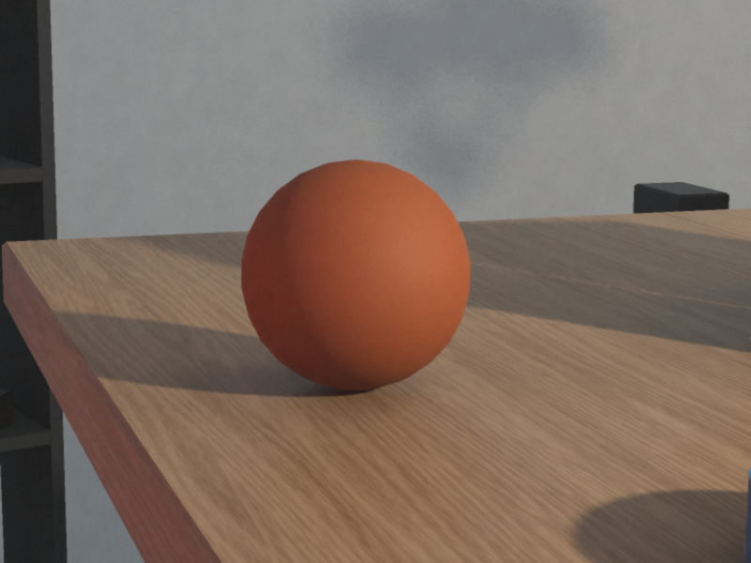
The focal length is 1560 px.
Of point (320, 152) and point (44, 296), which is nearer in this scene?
point (44, 296)

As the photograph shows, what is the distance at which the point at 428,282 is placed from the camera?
0.427 metres

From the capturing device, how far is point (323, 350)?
42.9 cm

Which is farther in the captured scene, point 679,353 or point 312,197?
point 679,353

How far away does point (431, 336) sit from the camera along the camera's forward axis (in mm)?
435

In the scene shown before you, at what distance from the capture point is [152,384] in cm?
46.0

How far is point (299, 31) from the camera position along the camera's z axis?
401.2 centimetres

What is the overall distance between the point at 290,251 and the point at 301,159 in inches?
144.33

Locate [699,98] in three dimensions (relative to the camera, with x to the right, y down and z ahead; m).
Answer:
(0.800, -0.451, 3.848)

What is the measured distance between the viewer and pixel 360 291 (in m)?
0.420

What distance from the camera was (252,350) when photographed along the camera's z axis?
19.80 inches

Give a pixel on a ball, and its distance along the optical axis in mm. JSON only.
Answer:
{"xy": [355, 275], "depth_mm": 420}

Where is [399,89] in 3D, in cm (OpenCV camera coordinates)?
(6.1, -49.1, 399.0)

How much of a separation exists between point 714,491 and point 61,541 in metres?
1.537

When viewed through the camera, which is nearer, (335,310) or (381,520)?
(381,520)

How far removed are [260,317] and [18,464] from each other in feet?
4.982

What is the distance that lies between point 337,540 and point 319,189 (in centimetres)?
12.8

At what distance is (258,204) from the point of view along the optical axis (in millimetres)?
4120
